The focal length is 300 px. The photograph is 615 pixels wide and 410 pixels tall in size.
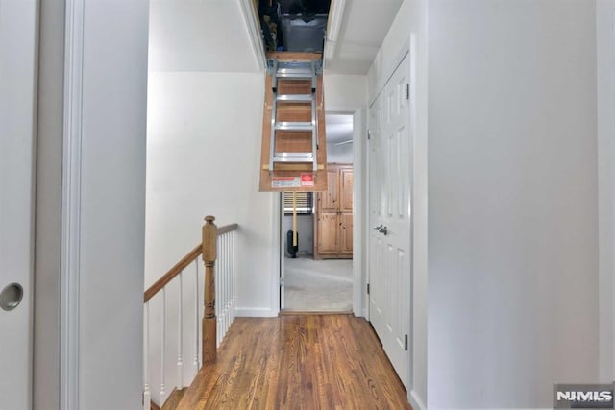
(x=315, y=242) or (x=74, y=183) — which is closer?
(x=74, y=183)

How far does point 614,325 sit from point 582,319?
0.11 metres

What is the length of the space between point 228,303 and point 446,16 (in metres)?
2.60

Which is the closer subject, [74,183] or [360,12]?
[74,183]

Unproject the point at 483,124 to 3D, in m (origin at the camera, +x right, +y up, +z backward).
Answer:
(0.88, 0.40, -1.49)

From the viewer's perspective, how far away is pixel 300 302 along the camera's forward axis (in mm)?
3441

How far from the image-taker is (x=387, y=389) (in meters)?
1.78

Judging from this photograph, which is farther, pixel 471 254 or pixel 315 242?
pixel 315 242

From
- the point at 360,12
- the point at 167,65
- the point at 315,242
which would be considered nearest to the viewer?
the point at 360,12

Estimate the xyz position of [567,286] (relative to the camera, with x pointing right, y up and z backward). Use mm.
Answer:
(1296, -407, -1484)

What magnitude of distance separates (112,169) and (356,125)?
2535mm

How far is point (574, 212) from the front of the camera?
1487 mm

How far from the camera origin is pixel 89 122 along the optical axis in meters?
0.68

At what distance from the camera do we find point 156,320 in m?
2.81

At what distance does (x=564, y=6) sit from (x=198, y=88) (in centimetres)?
277

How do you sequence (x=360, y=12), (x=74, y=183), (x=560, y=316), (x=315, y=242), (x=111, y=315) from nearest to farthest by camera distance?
1. (x=74, y=183)
2. (x=111, y=315)
3. (x=560, y=316)
4. (x=360, y=12)
5. (x=315, y=242)

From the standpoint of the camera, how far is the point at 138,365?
35.4 inches

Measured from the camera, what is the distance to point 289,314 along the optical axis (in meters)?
3.00

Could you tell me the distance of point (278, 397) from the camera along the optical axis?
5.57ft

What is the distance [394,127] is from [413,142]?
1.44 ft

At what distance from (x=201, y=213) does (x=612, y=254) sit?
2.91m

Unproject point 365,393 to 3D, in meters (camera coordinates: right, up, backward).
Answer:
(0.34, -1.10, -1.75)

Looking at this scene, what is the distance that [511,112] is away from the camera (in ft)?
4.91
